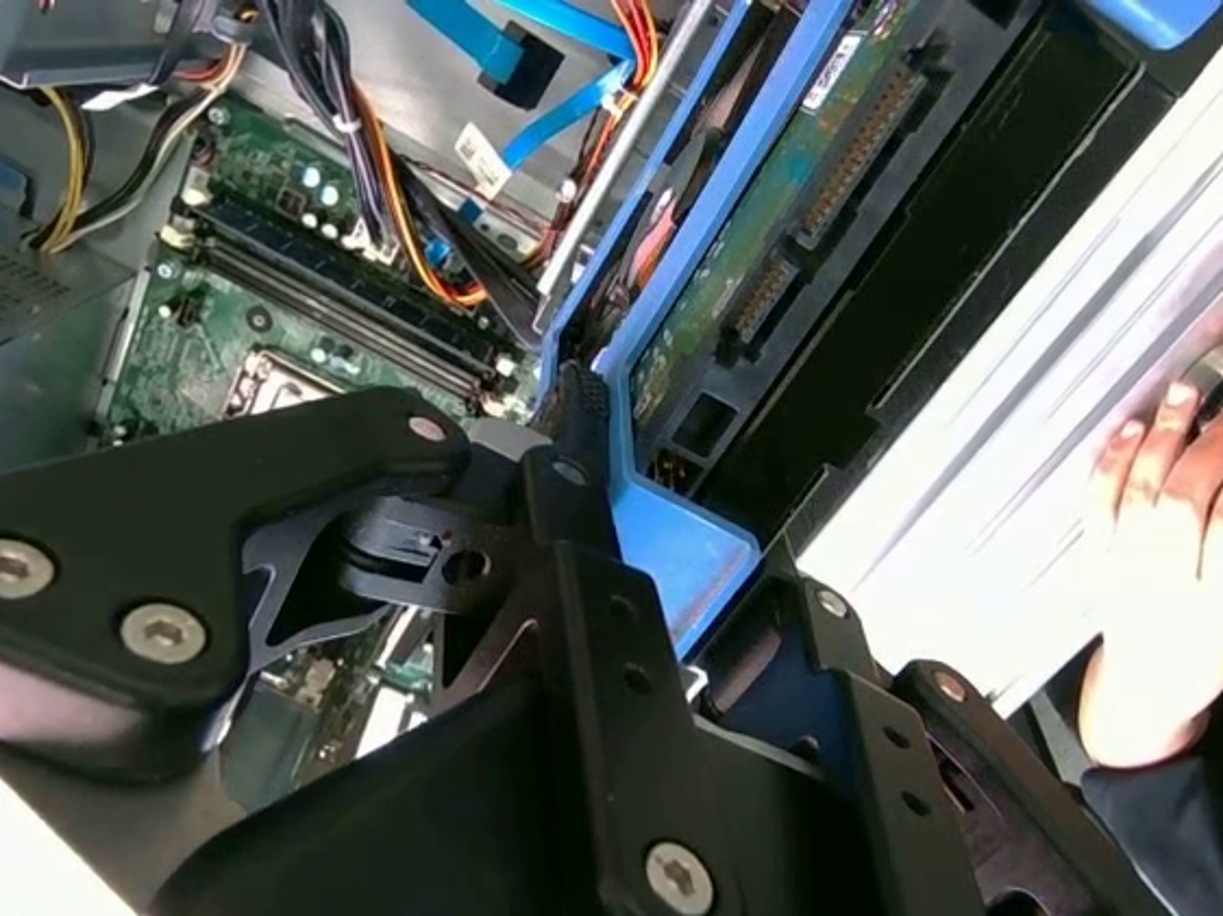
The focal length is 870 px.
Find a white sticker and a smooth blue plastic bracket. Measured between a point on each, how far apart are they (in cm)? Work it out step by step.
White sticker: at (479, 157), depth: about 31.5 cm
Smooth blue plastic bracket: at (697, 555), depth: about 13.4 cm
Offset in the image plane: about 14.9 cm
Depth offset = 31.5 - 13.4 = 18.1 cm
Total distance = sqrt(offset in the image plane^2 + depth offset^2) = sqrt(14.9^2 + 18.1^2) = 23.4 cm
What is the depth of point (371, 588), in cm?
10.9
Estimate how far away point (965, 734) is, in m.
0.111
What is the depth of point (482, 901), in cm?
6.3
